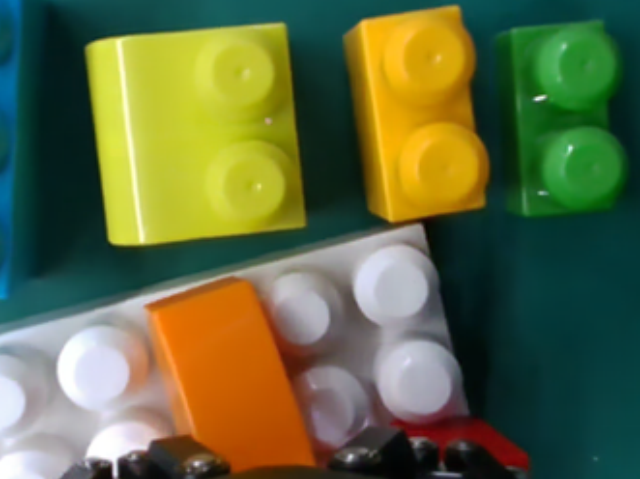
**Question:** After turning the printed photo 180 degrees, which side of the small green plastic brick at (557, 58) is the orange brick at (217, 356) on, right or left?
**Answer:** right

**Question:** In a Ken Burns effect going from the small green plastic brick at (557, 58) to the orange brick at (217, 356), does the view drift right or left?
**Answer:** left

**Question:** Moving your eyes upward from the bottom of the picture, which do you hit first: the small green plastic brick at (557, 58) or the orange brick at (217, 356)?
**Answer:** the orange brick

